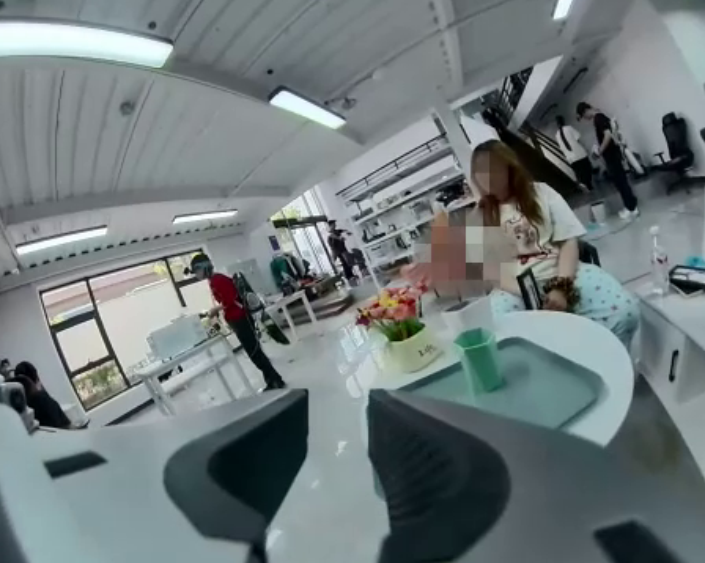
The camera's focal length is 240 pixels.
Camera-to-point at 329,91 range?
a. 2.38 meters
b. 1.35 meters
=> a
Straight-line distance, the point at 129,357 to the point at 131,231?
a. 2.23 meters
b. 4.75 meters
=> a
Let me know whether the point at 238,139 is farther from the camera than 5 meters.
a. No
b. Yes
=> a
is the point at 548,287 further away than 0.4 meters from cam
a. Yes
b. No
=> a
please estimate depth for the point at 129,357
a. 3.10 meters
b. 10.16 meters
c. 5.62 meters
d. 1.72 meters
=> a
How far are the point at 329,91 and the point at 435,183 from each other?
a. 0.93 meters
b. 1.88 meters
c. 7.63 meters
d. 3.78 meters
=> b
